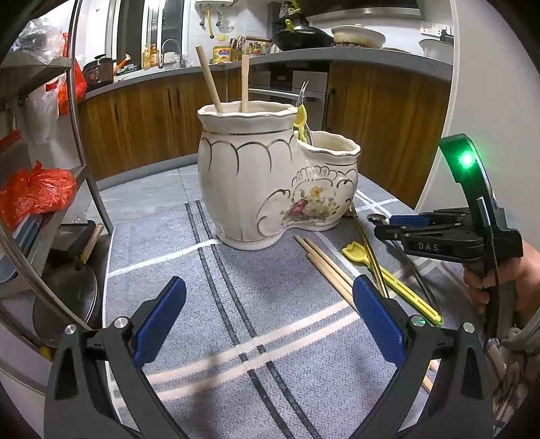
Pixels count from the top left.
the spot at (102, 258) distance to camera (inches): 25.4
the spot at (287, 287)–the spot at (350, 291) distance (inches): 2.3
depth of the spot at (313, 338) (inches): 5.5
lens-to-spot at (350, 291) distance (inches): 6.6
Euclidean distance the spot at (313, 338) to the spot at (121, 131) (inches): 63.7
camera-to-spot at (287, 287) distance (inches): 6.9
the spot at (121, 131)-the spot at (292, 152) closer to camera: spot at (292, 152)
